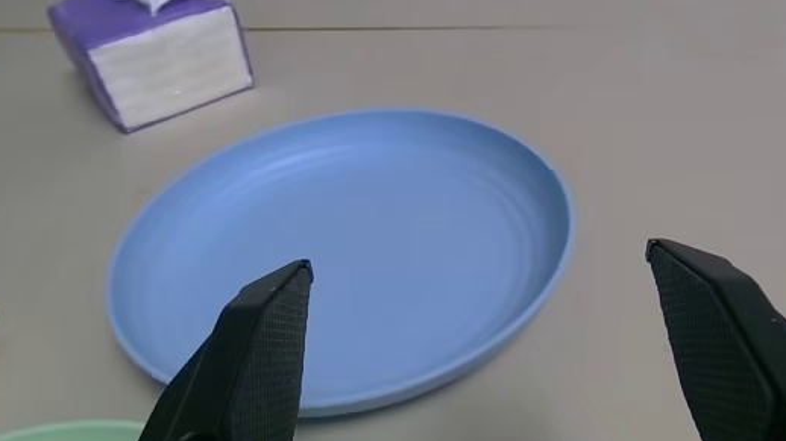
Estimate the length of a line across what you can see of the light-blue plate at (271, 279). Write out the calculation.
Real span ≈ 18.8 cm
Endpoints: (108, 314), (571, 215)
Apparent span = sqrt((571 - 108)^2 + (314 - 215)^2) = 473 px
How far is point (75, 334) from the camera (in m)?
0.258
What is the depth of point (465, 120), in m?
0.319
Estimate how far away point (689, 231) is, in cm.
27.2
